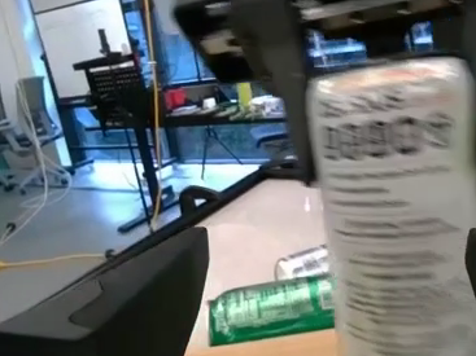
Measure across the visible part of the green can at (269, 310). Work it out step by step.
Real size ~ 4.4 cm
Edge pixels: (265, 282), (274, 337)
Apparent size = sqrt((274 - 265)**2 + (337 - 282)**2) = 56 px
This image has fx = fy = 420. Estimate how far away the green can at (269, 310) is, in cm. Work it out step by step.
Distance = focal length * real size / apparent size = 420 * 4.4 / 56 = 33.0 cm
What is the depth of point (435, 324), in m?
0.141
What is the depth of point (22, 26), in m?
3.923
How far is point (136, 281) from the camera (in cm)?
7.4
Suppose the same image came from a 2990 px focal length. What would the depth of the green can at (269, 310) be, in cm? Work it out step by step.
Distance = focal length * real size / apparent size = 2990 * 4.4 / 56 = 234.9 cm
